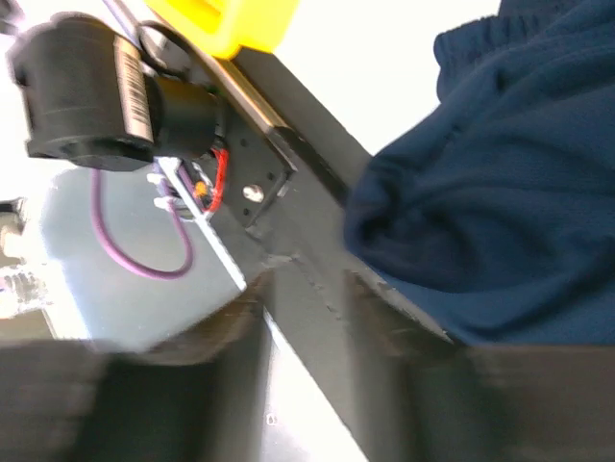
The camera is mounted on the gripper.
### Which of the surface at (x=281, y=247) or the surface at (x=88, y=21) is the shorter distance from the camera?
the surface at (x=88, y=21)

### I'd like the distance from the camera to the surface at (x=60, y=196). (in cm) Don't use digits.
fifty-seven centimetres

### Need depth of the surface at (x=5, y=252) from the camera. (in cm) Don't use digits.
sixty-nine centimetres

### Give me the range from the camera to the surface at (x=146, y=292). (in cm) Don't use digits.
forty-four centimetres

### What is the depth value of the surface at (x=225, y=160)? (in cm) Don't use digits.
thirty-two centimetres

